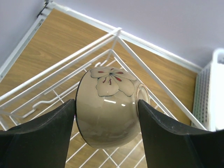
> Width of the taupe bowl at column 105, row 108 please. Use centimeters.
7.0 centimeters
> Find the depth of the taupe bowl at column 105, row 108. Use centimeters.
13.9 centimeters
